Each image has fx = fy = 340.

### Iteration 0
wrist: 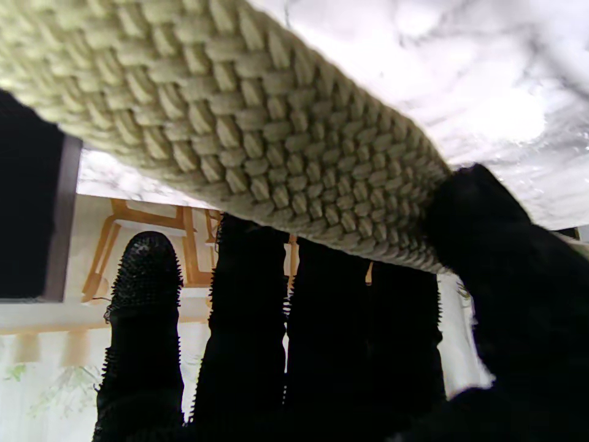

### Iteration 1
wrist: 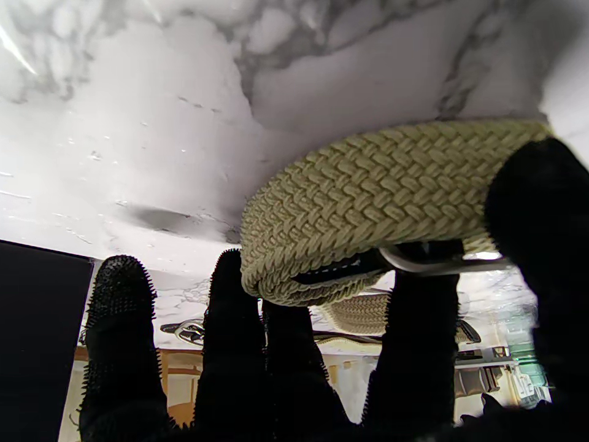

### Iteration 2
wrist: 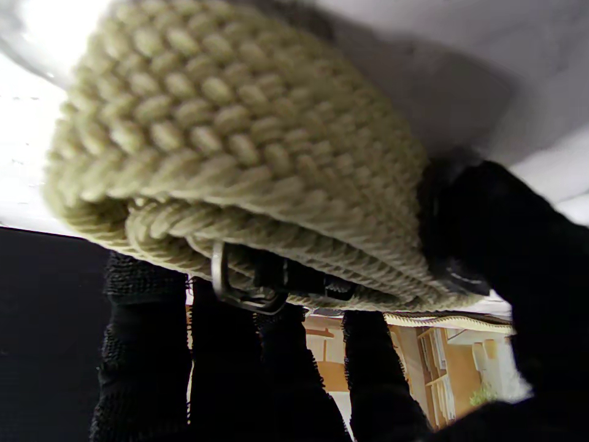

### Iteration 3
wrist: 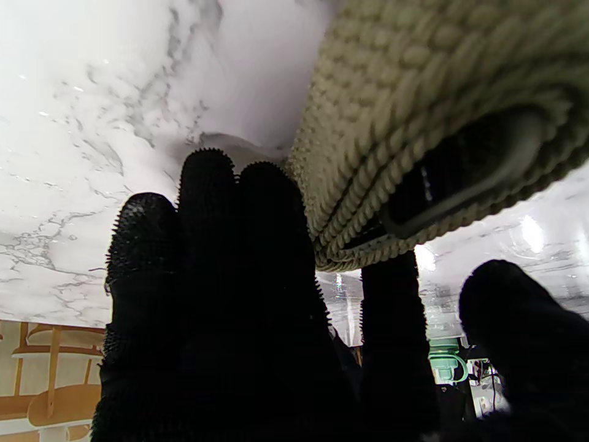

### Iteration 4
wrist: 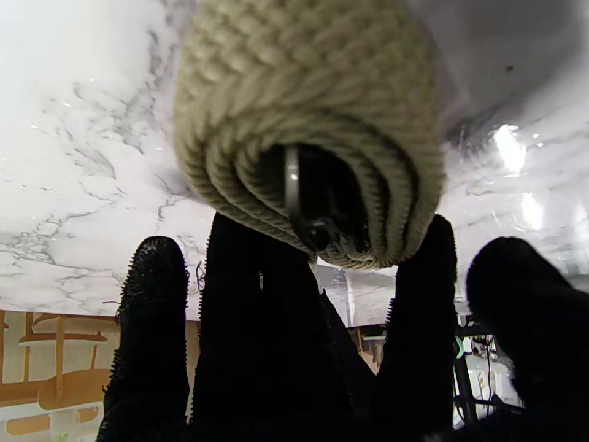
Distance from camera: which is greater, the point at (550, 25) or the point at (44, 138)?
The point at (44, 138).
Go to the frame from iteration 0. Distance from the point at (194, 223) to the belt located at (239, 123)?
64.3 cm.
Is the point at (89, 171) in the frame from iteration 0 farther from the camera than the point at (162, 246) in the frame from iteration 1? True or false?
True.
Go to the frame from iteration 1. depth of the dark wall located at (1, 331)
13.9 cm.
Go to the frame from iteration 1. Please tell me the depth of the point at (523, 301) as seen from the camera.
33.8 cm.
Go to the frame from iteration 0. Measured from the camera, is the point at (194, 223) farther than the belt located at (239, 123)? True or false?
True.
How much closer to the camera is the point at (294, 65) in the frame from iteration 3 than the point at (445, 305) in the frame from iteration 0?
110.1 cm.
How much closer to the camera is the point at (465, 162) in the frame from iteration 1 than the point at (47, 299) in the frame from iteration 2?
9.2 cm.
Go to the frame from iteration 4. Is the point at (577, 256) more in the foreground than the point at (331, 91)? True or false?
False.
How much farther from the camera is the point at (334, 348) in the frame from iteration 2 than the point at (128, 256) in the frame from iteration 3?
62.2 cm.
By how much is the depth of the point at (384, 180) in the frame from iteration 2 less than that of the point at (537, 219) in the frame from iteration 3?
11.4 cm.
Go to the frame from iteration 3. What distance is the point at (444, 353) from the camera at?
82.2 cm.
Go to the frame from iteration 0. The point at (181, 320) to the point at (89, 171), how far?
32.2 cm.
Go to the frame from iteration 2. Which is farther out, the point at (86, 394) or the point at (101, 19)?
The point at (86, 394).
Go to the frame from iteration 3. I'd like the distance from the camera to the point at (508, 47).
5.9 cm.
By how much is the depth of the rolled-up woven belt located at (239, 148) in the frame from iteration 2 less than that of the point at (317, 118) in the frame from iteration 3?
4.4 cm.
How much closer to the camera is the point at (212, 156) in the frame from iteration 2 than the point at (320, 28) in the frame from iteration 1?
2.2 cm.
